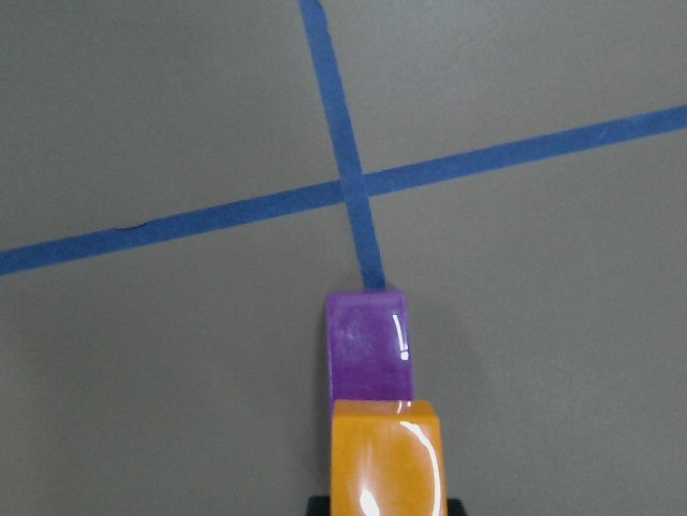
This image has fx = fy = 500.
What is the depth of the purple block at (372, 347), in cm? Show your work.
True span ≈ 3.1 cm
Opposite edges: (327, 351), (409, 345)
Span in the image = √((409 - 327)² + (351 - 345)²) = 82 px
Depth = focal length × true span / span in the image = 500 × 3.1 / 82 = 18.9 cm
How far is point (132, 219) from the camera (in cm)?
21.4
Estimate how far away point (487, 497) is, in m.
0.216
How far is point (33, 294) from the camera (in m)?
0.214
